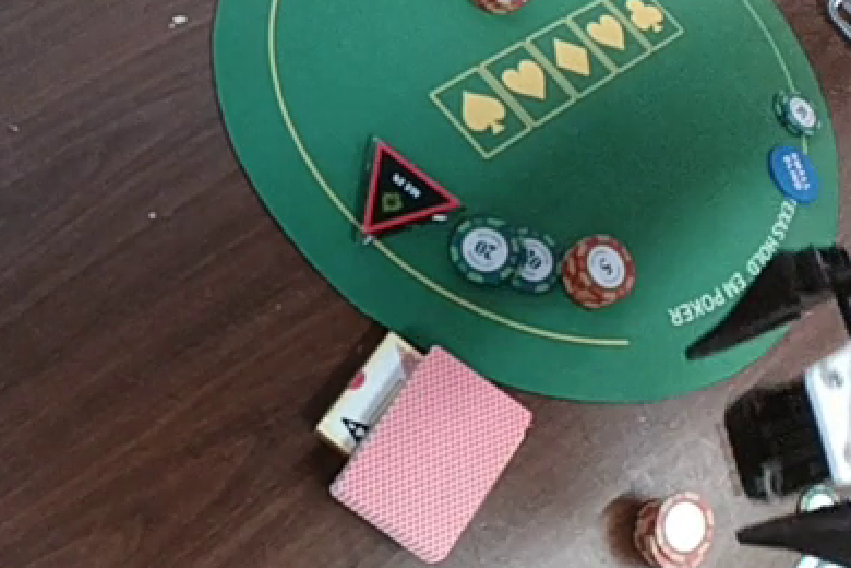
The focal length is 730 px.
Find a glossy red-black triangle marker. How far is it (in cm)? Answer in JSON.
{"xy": [402, 195], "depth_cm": 41.5}
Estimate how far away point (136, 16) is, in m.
0.434
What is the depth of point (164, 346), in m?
0.386
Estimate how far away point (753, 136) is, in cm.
48.8
